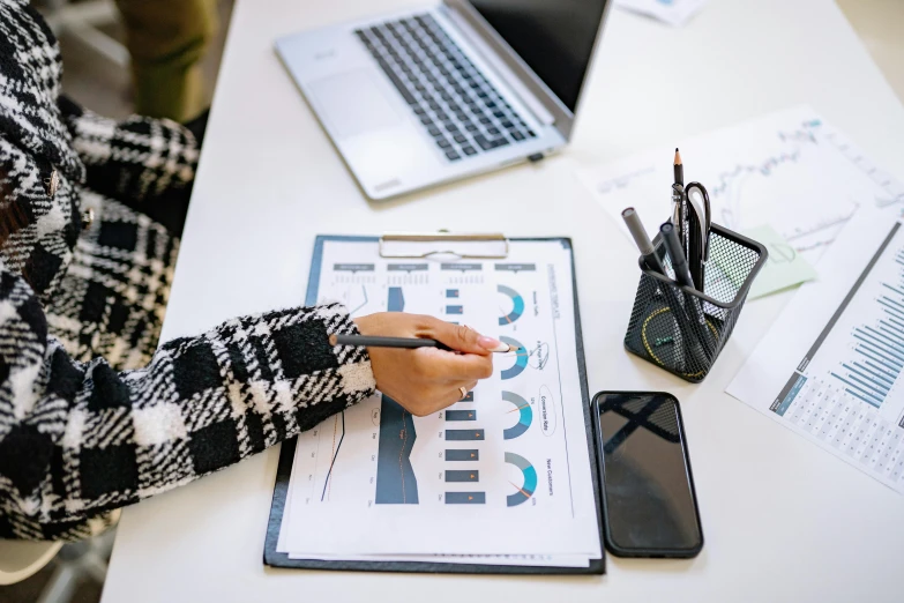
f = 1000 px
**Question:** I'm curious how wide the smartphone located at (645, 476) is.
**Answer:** roughly 6.3 cm

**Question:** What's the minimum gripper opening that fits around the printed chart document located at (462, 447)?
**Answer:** Looks like 24.4 cm.

